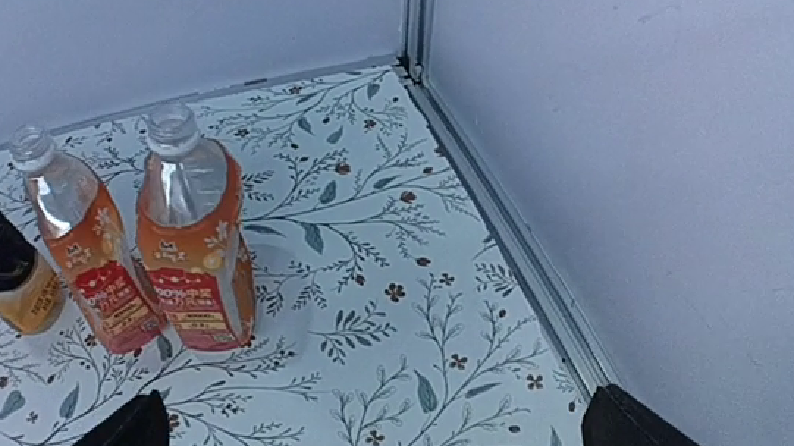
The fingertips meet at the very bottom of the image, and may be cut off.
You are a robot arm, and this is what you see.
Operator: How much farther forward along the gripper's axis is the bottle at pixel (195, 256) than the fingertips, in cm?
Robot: 16.2
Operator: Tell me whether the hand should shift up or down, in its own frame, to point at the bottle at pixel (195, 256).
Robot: down
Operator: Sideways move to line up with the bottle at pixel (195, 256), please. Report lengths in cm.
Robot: 9.9 to the left
